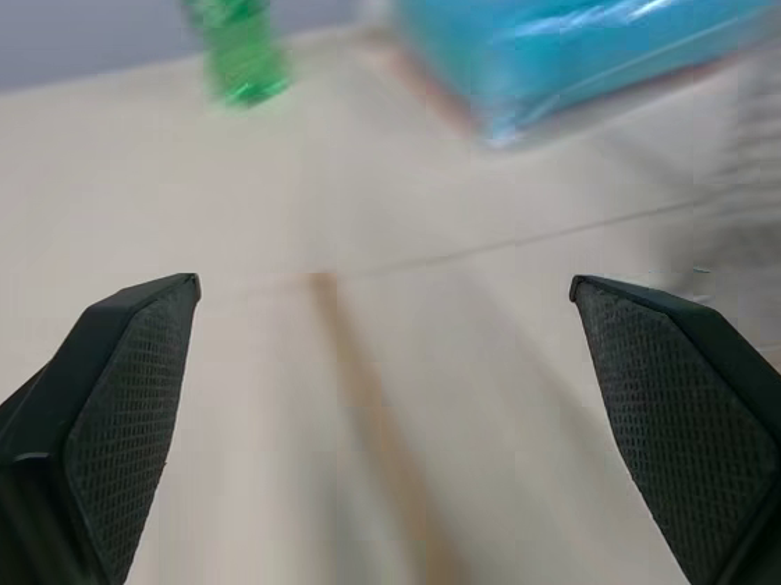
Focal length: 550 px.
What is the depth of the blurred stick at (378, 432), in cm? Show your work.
True span ≈ 1.4 cm
Endpoints: (362, 439), (398, 425)
Apparent span = √((398 - 362)² + (439 - 425)²) = 39 px
Distance from the camera = focal length · true span / apparent span = 550 · 1.4 / 39 = 19.7 cm
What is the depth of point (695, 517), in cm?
6.8
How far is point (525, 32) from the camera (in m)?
0.305
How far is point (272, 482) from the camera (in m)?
0.187
